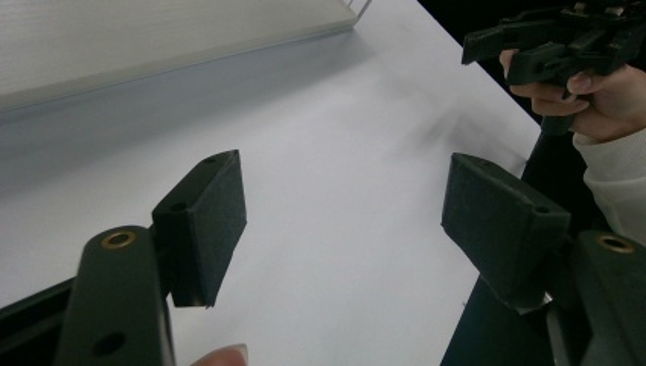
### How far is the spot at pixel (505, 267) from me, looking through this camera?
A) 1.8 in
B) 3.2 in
B

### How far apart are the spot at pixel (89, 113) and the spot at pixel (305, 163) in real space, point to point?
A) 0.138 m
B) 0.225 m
A

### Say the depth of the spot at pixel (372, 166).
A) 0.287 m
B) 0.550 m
A

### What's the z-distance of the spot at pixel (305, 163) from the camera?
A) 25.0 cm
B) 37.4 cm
A

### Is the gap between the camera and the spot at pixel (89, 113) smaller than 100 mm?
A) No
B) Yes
A

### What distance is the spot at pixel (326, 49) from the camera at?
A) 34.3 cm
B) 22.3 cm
A

